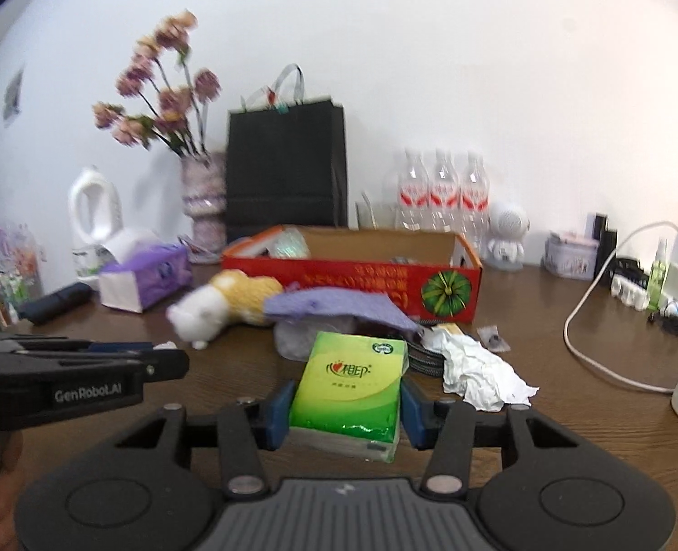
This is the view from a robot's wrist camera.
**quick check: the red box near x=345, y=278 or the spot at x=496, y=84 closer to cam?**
The red box near x=345, y=278.

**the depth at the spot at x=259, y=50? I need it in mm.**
696mm.

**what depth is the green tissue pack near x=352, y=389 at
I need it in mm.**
128mm.

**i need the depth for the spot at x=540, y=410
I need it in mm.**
226mm.

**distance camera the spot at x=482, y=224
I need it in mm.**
630mm.

